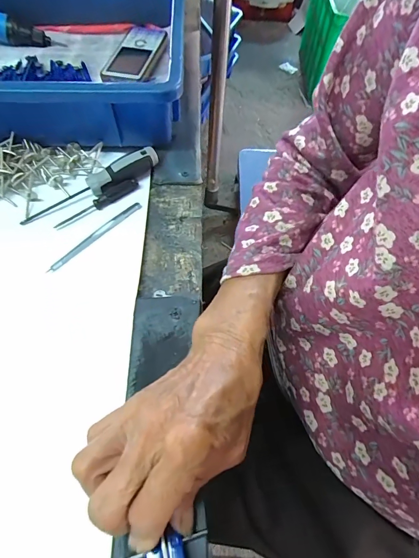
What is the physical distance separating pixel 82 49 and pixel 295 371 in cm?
53.2

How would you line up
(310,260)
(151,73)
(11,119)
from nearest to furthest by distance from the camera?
1. (310,260)
2. (11,119)
3. (151,73)

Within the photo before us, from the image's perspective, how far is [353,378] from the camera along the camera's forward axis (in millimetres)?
218

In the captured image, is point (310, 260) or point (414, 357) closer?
point (414, 357)

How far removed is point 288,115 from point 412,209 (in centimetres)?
173.6

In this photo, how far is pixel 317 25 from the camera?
59.18 inches

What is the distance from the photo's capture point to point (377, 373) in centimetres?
20.4

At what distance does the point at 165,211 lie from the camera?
334mm

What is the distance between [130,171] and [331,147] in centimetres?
19.6

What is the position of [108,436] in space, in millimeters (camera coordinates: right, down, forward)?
(-53, 83, 173)

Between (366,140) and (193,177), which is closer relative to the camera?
(366,140)

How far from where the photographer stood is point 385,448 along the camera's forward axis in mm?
202

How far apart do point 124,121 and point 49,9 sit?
0.34m

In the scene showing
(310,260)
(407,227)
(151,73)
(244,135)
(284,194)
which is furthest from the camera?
(244,135)

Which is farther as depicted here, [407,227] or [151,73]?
[151,73]

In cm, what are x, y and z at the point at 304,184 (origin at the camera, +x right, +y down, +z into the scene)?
(7.7, -7.7, 26.6)

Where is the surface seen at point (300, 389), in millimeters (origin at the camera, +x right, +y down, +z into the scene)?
(70, 85, 252)

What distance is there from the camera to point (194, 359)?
0.20 m

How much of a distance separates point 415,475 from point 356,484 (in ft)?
0.16

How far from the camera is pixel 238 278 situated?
0.777 feet

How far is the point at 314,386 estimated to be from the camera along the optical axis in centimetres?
24.4

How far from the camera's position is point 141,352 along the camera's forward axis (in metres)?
0.24

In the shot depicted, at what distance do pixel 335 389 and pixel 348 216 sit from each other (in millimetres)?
122
